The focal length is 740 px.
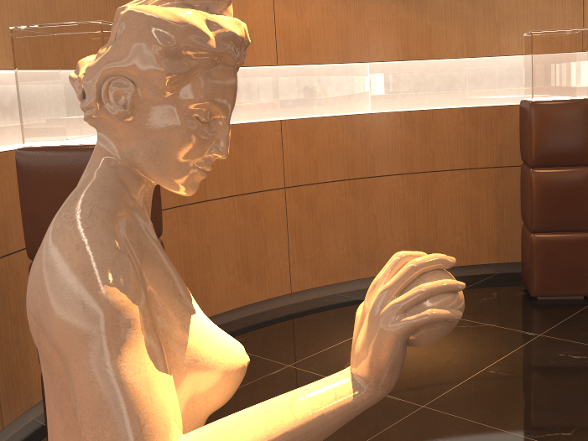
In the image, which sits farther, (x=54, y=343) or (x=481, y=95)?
(x=481, y=95)

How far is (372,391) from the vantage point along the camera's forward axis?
851mm

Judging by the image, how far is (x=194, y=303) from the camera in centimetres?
96

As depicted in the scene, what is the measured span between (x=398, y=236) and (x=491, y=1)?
2.07 meters

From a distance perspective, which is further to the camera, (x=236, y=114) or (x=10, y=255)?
(x=236, y=114)

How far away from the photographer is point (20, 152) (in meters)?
3.16

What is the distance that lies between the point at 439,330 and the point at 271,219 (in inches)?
190

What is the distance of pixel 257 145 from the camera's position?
5.49m

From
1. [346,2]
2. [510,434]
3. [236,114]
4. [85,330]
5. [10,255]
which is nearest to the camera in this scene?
[85,330]

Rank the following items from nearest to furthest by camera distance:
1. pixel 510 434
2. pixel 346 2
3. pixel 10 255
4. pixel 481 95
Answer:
pixel 510 434, pixel 10 255, pixel 346 2, pixel 481 95

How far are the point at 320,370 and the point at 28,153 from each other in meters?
2.19

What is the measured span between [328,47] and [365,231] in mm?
1508

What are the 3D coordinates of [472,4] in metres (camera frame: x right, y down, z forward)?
(1.45, -1.76, 5.93)

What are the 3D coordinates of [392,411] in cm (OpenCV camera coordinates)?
(51, 99, 388)

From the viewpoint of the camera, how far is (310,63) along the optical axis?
222 inches

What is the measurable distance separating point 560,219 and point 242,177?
235cm

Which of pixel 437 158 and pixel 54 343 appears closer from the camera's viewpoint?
pixel 54 343

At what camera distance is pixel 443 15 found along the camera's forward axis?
5.93 metres

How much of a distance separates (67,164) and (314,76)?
2915 mm

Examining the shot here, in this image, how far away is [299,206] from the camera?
18.9 feet

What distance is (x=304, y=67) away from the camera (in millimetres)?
5630

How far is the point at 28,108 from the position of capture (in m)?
3.15

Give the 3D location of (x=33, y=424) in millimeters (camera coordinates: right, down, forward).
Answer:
(-1374, 1076, 4041)
